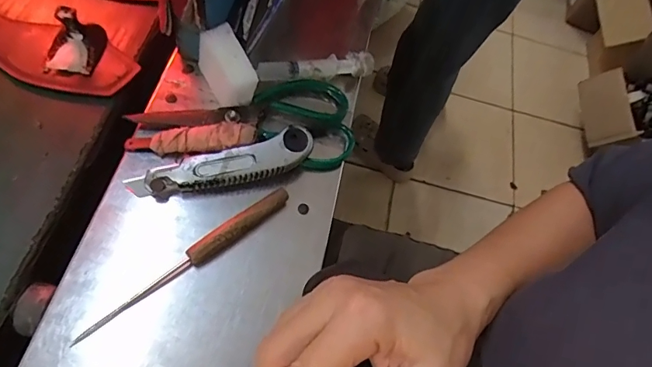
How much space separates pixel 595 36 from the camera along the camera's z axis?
67.95 inches

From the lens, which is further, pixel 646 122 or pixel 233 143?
pixel 646 122

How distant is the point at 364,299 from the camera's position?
0.22m

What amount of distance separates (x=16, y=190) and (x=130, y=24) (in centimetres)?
21.6

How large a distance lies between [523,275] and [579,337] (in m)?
0.07

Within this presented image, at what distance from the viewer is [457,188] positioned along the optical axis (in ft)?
4.79

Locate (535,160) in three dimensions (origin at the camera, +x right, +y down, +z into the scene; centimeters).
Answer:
(72.3, -7.8, 155.3)

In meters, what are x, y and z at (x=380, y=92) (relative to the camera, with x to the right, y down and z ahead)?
(0.193, -0.320, 1.593)

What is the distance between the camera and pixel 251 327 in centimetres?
36.0

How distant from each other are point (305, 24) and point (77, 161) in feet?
1.23

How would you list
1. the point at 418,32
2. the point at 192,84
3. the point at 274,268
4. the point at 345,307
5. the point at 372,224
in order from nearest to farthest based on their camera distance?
the point at 345,307 < the point at 274,268 < the point at 192,84 < the point at 418,32 < the point at 372,224

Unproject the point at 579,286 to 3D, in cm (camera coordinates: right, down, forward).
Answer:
(13.3, 5.4, 23.5)

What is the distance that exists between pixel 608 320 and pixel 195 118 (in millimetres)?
360

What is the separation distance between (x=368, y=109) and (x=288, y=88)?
3.780ft

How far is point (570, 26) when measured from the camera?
1.92 m

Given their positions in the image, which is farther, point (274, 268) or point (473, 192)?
point (473, 192)

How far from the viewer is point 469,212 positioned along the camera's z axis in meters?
1.49

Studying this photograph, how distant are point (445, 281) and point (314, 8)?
0.48 metres

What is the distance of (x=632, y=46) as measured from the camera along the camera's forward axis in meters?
1.69

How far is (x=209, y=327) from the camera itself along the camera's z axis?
353mm

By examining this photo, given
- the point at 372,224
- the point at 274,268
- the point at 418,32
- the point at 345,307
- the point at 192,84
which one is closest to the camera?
the point at 345,307

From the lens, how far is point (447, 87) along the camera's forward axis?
4.201 feet

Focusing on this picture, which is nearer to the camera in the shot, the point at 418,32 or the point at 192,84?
the point at 192,84
